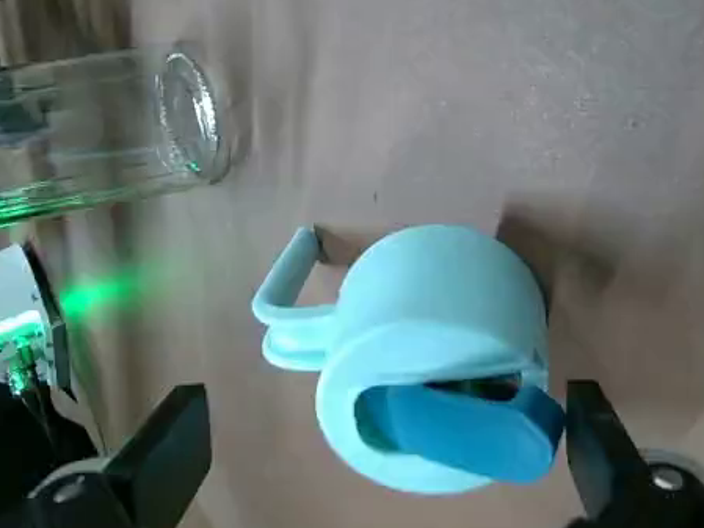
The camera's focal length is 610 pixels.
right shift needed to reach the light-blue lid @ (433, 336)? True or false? true
